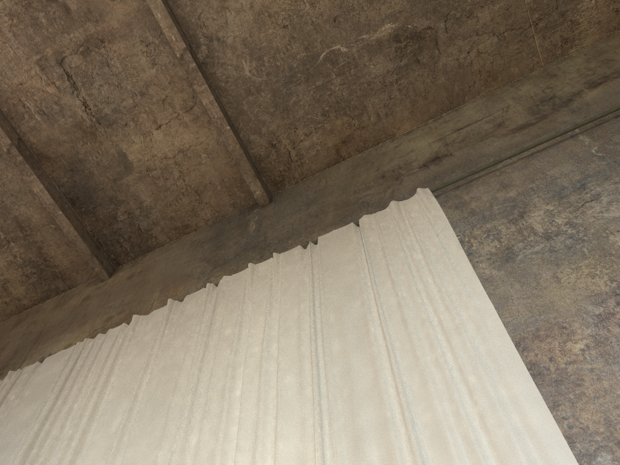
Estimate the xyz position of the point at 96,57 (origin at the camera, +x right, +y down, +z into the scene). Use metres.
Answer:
(-3.27, -2.65, 9.83)

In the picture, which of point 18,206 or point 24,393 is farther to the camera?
point 18,206

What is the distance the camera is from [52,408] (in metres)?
7.18

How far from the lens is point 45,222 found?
10.9m

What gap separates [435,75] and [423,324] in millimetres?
5799

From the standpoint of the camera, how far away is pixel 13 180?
10.6 meters

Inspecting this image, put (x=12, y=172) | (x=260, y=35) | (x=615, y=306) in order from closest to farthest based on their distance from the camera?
(x=615, y=306)
(x=260, y=35)
(x=12, y=172)

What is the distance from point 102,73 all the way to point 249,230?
3.31m

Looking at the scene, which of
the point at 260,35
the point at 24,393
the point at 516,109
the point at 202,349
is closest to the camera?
the point at 202,349

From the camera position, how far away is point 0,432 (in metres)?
7.23

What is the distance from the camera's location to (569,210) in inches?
244

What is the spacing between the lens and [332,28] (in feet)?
32.0

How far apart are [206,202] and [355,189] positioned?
9.54 ft

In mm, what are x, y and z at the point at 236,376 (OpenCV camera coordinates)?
(-718, 1402, 5976)

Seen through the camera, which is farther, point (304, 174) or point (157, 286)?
point (304, 174)

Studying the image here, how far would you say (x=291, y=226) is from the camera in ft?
30.0

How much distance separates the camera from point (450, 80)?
10.1m

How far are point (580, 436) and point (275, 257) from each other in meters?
4.68

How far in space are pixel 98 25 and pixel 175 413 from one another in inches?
252

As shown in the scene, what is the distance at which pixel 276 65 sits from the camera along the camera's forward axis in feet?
32.6

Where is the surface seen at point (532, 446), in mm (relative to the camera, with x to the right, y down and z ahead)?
(1378, 1316, 3769)

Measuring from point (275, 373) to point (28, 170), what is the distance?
6501 mm

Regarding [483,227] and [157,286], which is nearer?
[483,227]
